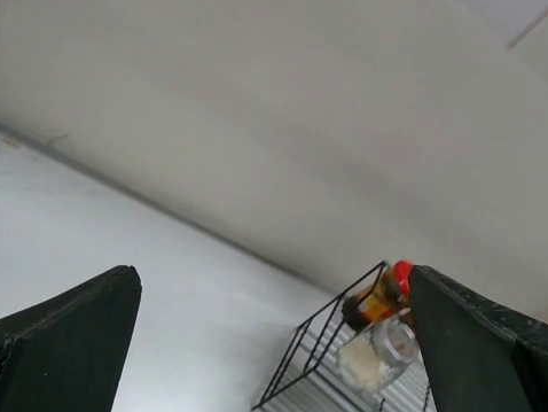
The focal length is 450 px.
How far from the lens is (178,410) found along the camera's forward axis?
24.81 inches

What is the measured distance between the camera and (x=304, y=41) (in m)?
0.630

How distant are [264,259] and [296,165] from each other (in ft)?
0.769

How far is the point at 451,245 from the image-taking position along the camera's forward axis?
2.841 feet

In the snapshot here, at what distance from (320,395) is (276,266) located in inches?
10.47

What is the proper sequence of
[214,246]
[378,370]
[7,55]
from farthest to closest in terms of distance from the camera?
[214,246] > [7,55] > [378,370]

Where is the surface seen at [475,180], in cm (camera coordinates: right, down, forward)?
(34.6, -4.3, 75.9)

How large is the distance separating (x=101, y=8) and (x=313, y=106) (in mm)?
324

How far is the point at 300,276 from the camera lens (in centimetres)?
94.7

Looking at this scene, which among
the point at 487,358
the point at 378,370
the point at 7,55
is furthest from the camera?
the point at 7,55

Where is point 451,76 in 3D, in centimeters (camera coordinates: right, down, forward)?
(25.5, -18.6, 64.2)

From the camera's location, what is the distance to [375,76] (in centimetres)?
65.3

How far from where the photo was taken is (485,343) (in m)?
0.090

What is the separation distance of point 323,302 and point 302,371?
7.02 inches

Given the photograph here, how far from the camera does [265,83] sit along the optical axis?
67.7 centimetres

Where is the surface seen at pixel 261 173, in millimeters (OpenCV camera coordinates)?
(-20, -56, 791)

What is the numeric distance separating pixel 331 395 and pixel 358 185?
377 mm

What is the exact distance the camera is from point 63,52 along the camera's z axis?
67.5 cm

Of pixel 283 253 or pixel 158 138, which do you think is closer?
pixel 158 138

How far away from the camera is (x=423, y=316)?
0.434 ft

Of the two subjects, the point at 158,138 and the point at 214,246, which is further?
the point at 214,246

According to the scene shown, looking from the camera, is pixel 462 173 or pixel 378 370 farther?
pixel 462 173

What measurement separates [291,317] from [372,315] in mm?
220
